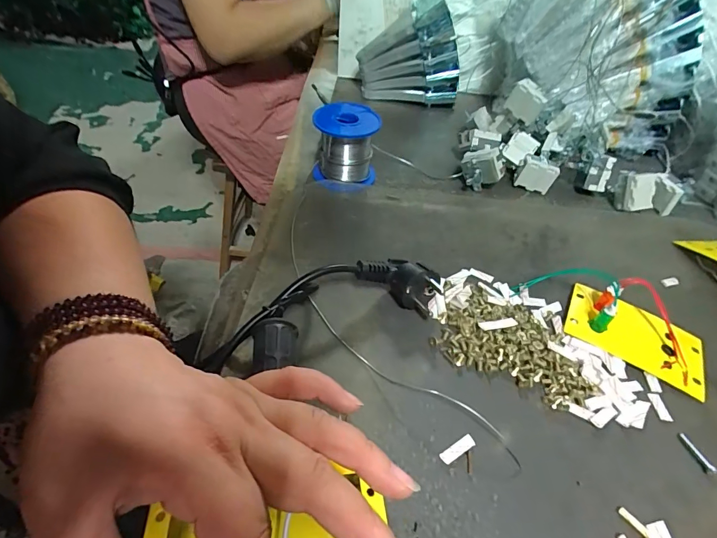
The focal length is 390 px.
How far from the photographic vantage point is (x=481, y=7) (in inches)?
22.40

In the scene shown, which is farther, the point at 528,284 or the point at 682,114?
the point at 682,114

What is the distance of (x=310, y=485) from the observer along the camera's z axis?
149mm

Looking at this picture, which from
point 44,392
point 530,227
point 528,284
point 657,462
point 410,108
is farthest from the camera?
point 410,108

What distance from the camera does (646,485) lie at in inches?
8.81

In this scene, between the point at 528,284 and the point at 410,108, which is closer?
the point at 528,284

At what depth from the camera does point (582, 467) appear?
228mm

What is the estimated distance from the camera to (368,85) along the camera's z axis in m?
0.560

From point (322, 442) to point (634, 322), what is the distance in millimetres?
263

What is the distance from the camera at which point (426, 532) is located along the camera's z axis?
0.197 m

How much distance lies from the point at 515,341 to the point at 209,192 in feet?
5.400

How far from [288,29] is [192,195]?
49.02 inches

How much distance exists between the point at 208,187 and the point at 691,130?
160.0 centimetres

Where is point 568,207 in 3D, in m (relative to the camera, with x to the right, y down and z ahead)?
(0.221, -0.065, 0.413)

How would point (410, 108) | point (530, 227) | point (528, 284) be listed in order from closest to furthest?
point (528, 284) → point (530, 227) → point (410, 108)

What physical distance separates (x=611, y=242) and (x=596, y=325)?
0.435ft

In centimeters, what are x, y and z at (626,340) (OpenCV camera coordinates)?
(19.6, 5.3, 28.7)

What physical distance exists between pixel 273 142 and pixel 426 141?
1.591 feet

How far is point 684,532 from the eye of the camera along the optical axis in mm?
207

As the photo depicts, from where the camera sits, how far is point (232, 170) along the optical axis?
97.6cm

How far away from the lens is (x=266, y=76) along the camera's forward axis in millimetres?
853

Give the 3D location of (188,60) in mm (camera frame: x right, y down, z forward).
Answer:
(-345, -423, 795)

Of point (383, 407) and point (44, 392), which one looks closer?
point (44, 392)
